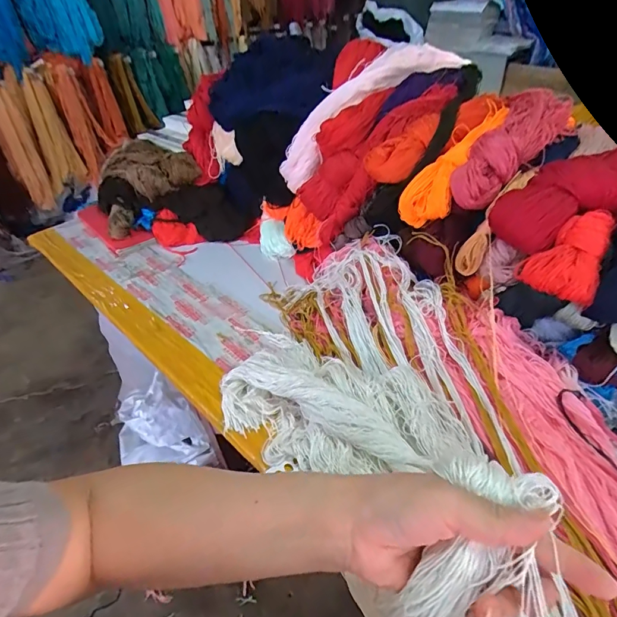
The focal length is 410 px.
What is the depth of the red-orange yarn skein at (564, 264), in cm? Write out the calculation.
Edge pixels: (600, 209), (570, 302)
Real size ≈ 12.1 cm
Size in pixels = sqrt((600 - 570)^2 + (302 - 209)^2) = 98 px
Distance from the camera = focal length * real size / size in pixels = 410 * 12.1 / 98 = 50.6 cm
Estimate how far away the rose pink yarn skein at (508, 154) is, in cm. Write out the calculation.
Edge pixels: (453, 200), (568, 98)
Real size ≈ 22.2 cm
Size in pixels = sqrt((568 - 453)^2 + (200 - 98)^2) = 154 px
Distance from the camera = focal length * real size / size in pixels = 410 * 22.2 / 154 = 59.1 cm
